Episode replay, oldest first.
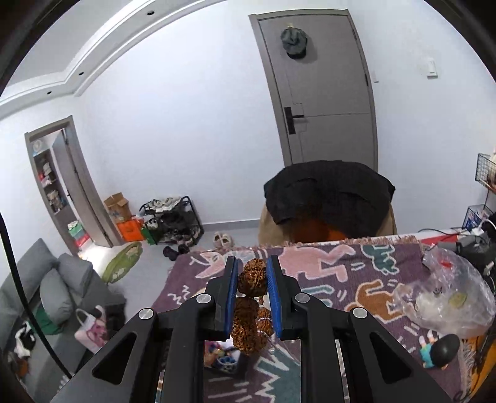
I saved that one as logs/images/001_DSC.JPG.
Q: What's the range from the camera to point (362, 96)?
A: 1.20 m
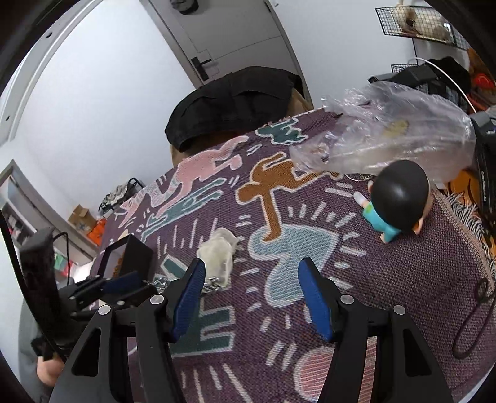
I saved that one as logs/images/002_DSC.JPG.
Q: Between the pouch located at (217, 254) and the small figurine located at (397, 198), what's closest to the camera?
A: the small figurine
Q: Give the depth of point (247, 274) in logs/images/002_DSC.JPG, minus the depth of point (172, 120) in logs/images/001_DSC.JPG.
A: -1.35 m
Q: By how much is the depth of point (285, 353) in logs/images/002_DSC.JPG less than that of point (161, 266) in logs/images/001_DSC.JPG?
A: 1.66 m
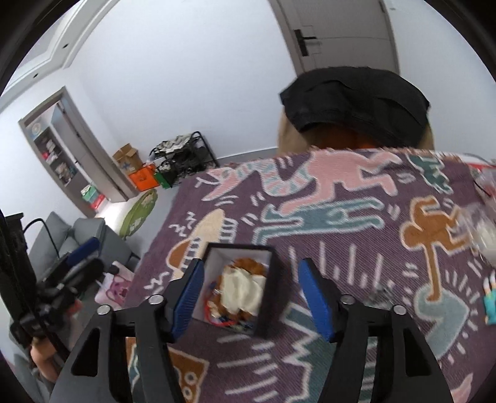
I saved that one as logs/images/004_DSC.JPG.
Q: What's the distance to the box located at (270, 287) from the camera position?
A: 0.23 m
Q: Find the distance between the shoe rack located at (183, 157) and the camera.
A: 1.81 m
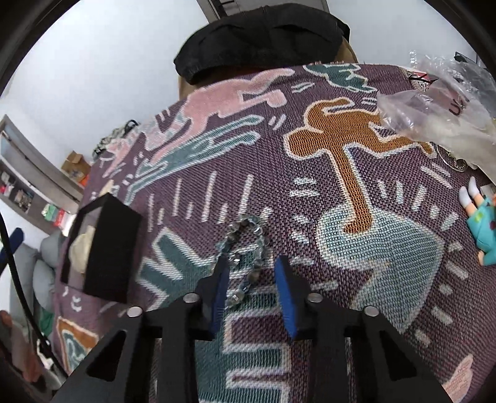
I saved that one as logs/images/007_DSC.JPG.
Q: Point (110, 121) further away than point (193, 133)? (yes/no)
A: yes
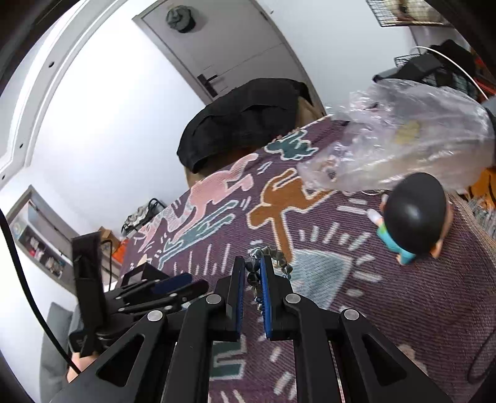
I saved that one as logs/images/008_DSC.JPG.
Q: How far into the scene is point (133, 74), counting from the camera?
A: 1.09 m
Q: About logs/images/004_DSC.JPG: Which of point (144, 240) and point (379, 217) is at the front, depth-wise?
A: point (379, 217)
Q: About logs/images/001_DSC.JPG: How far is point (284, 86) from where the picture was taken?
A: 1.29 m
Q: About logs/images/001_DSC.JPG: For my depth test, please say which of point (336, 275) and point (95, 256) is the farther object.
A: point (95, 256)
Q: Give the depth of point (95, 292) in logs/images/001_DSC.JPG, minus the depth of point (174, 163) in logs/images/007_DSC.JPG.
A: 0.84 m
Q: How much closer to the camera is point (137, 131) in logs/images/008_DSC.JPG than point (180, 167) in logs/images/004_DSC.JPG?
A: 0.46 m
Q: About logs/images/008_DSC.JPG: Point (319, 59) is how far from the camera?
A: 0.92 m
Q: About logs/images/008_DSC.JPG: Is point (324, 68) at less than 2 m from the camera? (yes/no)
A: yes
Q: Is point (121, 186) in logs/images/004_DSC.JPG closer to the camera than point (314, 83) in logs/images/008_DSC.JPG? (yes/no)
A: no
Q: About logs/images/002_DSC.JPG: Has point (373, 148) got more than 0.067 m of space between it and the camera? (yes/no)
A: yes
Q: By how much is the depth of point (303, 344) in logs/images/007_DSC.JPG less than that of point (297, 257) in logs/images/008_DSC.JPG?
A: 0.12 m
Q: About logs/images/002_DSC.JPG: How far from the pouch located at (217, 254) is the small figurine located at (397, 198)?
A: 0.21 m
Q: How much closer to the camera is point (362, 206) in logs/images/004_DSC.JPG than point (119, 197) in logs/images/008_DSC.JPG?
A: 1.54 m
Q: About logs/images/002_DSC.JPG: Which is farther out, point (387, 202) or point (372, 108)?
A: point (372, 108)
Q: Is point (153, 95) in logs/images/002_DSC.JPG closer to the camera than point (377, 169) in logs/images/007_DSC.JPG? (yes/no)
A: no
